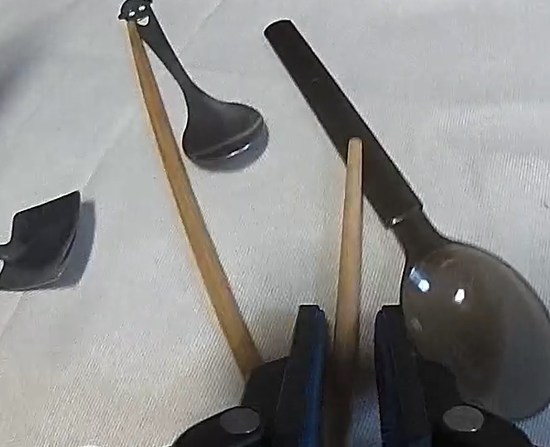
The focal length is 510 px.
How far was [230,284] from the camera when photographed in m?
0.14

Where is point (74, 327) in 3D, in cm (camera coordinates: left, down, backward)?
(6.2, 3.2, -14.7)

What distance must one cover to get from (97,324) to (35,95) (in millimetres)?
123

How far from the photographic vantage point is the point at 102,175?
0.575ft

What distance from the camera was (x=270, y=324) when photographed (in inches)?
5.28

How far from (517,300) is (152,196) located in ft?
0.38

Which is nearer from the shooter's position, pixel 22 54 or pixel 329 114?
pixel 329 114

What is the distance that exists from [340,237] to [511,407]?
0.216 ft

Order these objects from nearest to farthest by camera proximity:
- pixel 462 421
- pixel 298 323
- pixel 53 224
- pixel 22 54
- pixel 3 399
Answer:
pixel 462 421 < pixel 298 323 < pixel 3 399 < pixel 53 224 < pixel 22 54

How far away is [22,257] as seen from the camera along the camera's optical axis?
0.16m

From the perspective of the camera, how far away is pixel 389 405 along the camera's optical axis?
0.09 metres

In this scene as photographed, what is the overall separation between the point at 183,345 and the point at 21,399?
59 mm

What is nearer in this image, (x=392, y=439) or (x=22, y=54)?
(x=392, y=439)

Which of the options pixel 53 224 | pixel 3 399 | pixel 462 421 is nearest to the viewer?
pixel 462 421

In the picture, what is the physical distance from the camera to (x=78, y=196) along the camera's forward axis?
0.17 metres

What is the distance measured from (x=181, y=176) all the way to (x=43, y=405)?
0.281 feet

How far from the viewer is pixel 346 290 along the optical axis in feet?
0.44

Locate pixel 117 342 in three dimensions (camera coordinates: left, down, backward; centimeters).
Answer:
(4.6, 3.5, -14.2)

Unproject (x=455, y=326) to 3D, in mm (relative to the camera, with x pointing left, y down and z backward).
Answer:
(-43, 25, -116)

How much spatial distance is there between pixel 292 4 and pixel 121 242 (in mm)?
122

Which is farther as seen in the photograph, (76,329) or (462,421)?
(76,329)

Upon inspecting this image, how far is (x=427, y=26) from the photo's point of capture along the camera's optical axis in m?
0.18

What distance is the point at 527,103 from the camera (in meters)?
0.15
